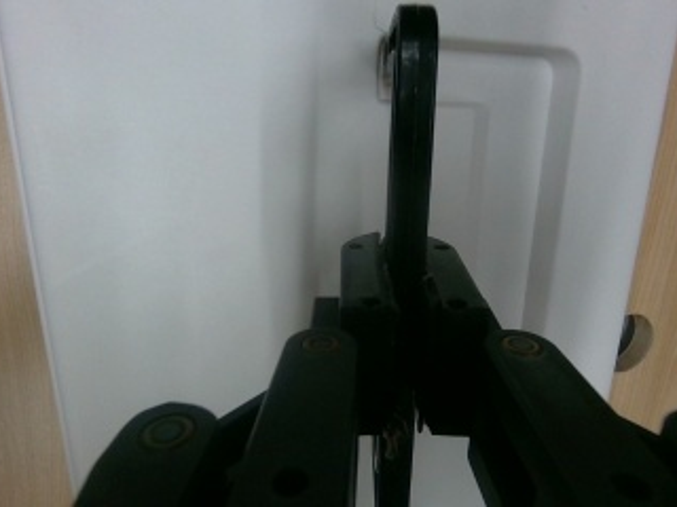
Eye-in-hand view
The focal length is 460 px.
Input: Estimate the distance between the camera and the point at <673, 178>. Report lengths in cm.
Output: Depth: 31.9 cm.
Input: Estimate the distance between the camera and the point at <659, 303>. Report lengths in cm.
Output: Depth: 34.9 cm.
Input: Estimate the distance between the camera and the point at <625, 406>. Report lengths in cm.
Output: Depth: 37.2 cm.
